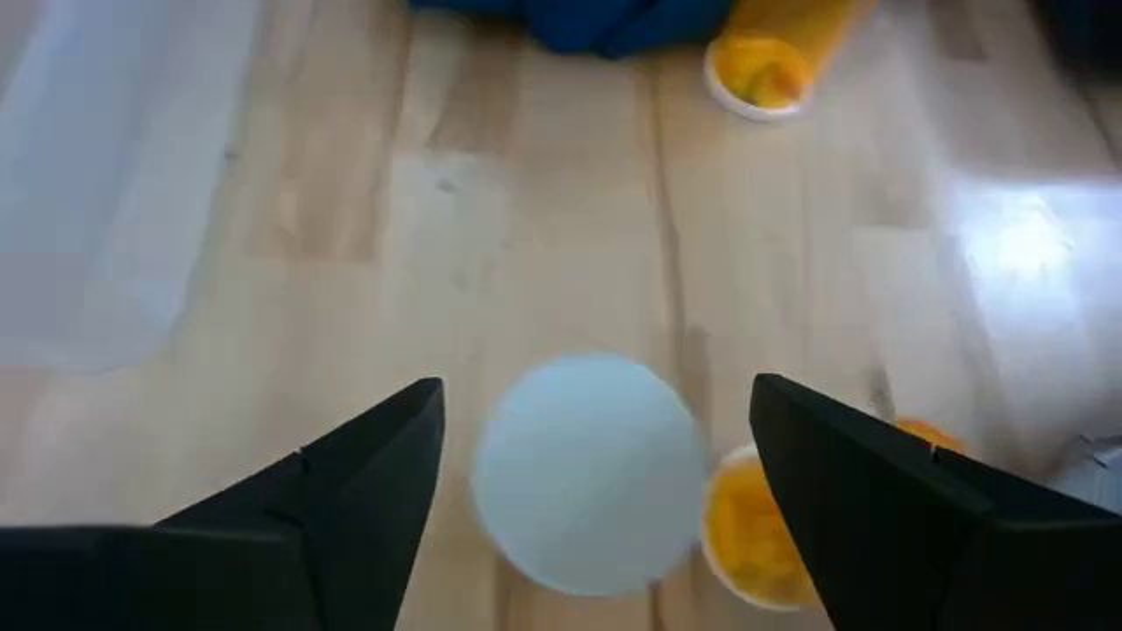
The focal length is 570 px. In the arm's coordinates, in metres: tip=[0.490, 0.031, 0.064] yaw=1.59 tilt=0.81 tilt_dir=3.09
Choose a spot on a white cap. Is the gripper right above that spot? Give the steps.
White cap: pixel (591, 470)
Where the gripper would land: (607, 425)
Offset right in the picture ≈ -0.002 m
Offset up in the picture ≈ -0.009 m
Picture right, in the arm's axes = (cos(yaw), sin(yaw)) = (cos(1.59), sin(1.59)) = (-0.019, 1.000)
Picture up, in the arm's axes = (-sin(yaw), cos(yaw)) = (-1.000, -0.019)
Move = offset right * picture right + offset up * picture up = -0.002 * (-0.019, 1.000) + (-0.009) * (-1.000, -0.019) = (0.009, -0.002) m
Target = tip + move = (0.490, 0.031) + (0.009, -0.002) = (0.499, 0.029) m
Distance to move = sqrt(0.009^2 + (-0.002)^2) = 0.009 m
Lined up (within 0.02 m)? 0.009 < 0.02, so yes
